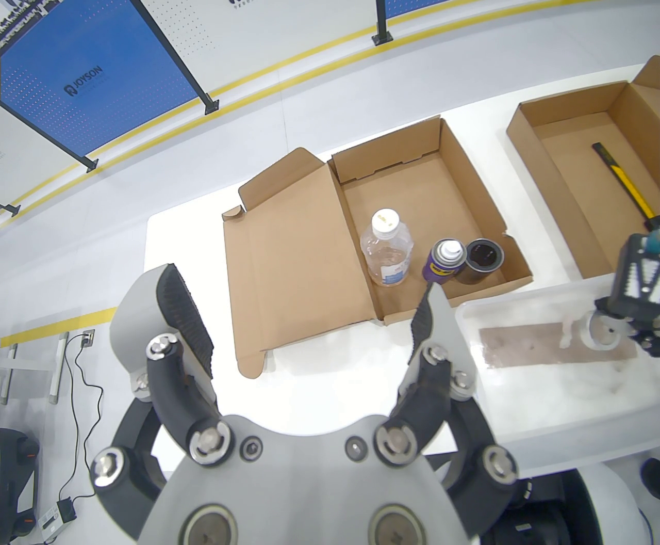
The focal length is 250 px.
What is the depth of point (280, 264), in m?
0.47
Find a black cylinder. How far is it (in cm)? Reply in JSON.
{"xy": [484, 260], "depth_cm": 34.8}
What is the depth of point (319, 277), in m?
0.42
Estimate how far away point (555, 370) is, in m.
0.33
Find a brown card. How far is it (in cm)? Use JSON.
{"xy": [521, 343], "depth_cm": 35.4}
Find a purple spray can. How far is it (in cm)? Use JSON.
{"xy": [442, 260], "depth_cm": 32.6}
